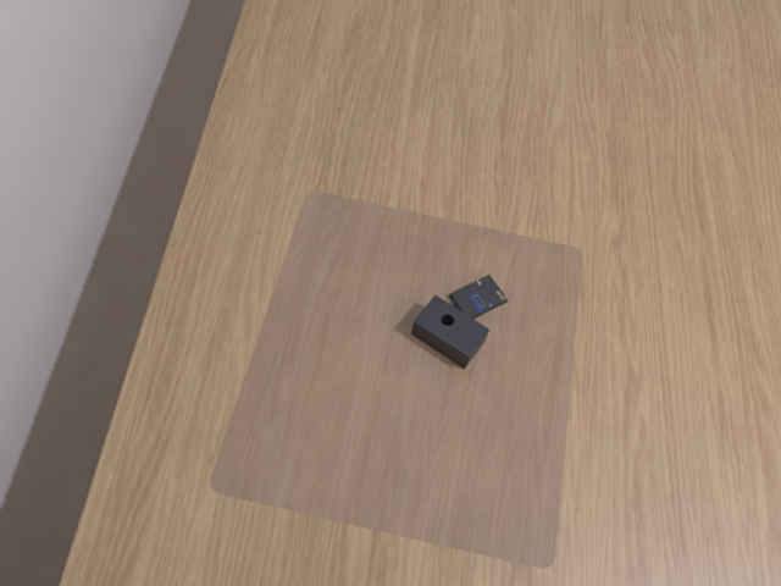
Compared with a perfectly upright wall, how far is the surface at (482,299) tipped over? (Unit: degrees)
approximately 90°
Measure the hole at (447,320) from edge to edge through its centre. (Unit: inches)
approximately 0.6 in
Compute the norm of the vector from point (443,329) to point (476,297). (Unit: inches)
approximately 3.0 in
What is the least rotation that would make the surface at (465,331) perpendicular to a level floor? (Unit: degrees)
approximately 90°
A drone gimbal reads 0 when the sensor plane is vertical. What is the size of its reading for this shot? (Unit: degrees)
approximately 59°
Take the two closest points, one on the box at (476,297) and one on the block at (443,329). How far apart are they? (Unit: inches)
approximately 0.3 in
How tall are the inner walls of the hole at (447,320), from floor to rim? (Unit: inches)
approximately 0.8 in
